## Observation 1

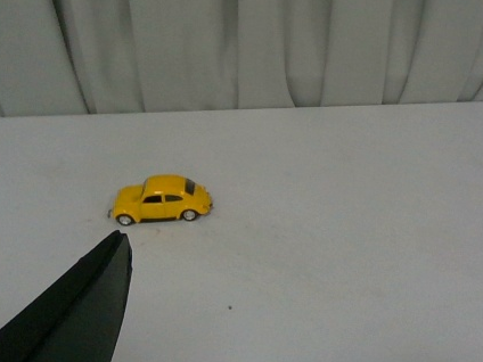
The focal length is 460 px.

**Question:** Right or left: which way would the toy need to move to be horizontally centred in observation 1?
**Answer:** right

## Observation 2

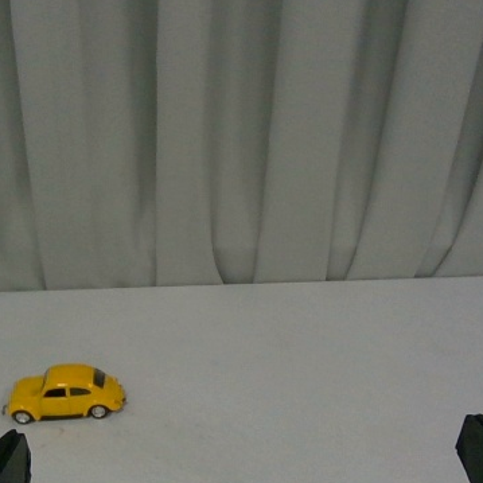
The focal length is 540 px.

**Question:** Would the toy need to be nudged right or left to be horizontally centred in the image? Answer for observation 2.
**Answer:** right

